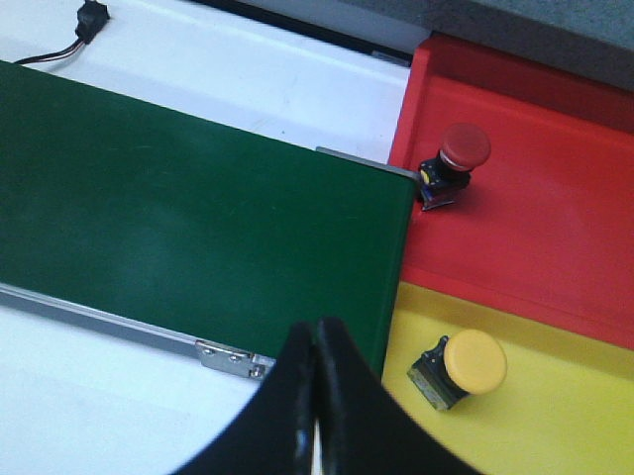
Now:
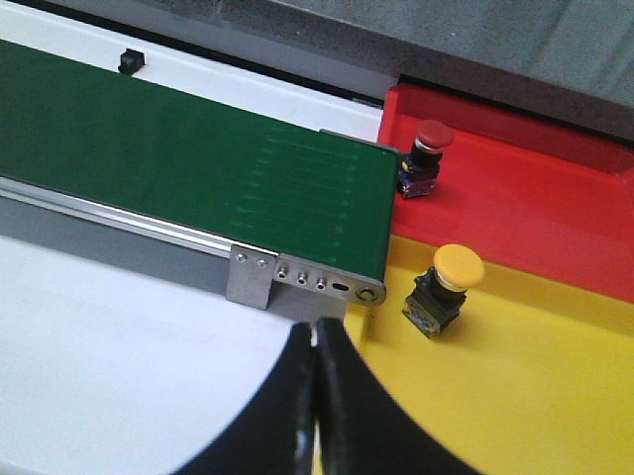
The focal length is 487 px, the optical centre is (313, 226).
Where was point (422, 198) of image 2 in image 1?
[445, 208]
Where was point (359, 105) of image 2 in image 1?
[379, 63]
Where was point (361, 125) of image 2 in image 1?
[379, 95]
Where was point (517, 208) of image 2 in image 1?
[565, 215]
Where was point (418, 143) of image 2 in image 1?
[443, 157]
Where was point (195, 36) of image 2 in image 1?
out of view
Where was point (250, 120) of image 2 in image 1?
[226, 140]
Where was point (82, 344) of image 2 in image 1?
[43, 432]
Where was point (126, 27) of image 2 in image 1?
out of view
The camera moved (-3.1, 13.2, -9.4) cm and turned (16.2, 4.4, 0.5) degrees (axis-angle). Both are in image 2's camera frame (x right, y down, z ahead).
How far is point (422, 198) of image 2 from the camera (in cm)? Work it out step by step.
Same point in image 1: (445, 208)
Lens distortion: small
With the camera's turn undone = (445, 208) rotated by (-16.2, -4.4, -0.5) degrees = (409, 346)
Disparity in y = 346 - 198 = 148 px
Pixels from centre = 346 - 226 = 120 px
Depth = (focal length * move down - pixels from centre * move ahead) / disparity = (487 * 13.2 - 120 * (-9.4)) / 148 = (6428.4 - (-1128)) / 148 = 7556.4 / 148 = 51.1 cm
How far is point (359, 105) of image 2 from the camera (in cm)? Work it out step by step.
Same point in image 1: (379, 63)
Lens distortion: small
With the camera's turn undone = (379, 63) rotated by (-16.2, -4.4, -0.5) degrees = (338, 207)
Disparity in y = 207 - 105 = 102 px
Pixels from centre = 207 - 226 = -19 px
Depth = (focal length * move down - pixels from centre * move ahead) / disparity = (487 * 13.2 - (-19) * (-9.4)) / 102 = (6428.4 - 178.6) / 102 = 6249.8 / 102 = 61.3 cm
